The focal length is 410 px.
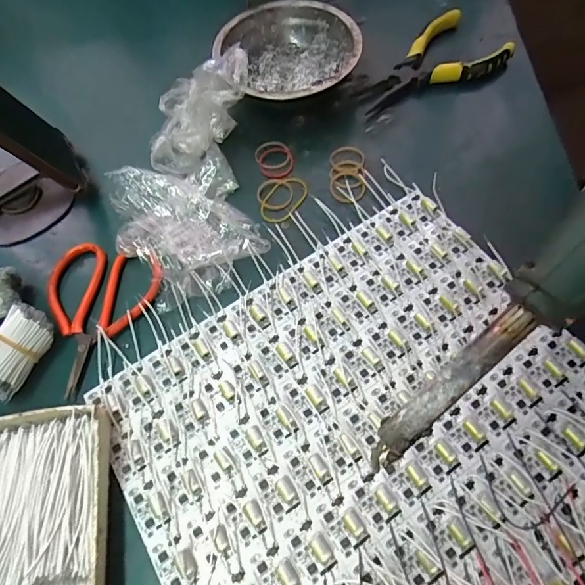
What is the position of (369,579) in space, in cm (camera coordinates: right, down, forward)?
(4.1, 15.4, 22.0)

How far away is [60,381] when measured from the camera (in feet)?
0.936

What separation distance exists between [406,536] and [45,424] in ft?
0.739

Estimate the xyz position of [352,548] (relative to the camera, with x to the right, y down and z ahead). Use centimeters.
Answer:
(3.3, 14.2, 22.7)

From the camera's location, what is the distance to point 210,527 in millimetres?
236

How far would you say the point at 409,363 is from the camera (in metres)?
0.269

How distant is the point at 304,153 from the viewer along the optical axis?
1.160 feet

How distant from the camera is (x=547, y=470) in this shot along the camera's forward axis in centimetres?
23.6

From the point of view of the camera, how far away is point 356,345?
0.277 metres

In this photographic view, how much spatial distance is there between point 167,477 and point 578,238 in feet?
0.810

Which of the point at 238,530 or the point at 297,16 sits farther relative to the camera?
the point at 297,16

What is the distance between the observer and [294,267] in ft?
1.008

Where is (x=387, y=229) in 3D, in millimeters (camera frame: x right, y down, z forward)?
(72, -48, 309)

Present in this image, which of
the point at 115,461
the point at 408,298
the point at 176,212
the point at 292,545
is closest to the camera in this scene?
the point at 292,545

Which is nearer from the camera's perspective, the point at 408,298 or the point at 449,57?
the point at 408,298

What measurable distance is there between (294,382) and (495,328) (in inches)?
5.33

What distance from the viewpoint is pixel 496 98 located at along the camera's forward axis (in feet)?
1.186

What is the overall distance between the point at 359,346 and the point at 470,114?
23.6 centimetres

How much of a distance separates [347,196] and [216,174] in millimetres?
109

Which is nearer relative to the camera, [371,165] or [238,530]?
[238,530]

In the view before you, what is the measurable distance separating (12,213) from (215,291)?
0.195 metres

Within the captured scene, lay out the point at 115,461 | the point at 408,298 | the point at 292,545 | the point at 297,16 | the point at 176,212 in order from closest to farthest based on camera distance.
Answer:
the point at 292,545 < the point at 115,461 < the point at 408,298 < the point at 176,212 < the point at 297,16

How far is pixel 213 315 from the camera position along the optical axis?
29.5cm
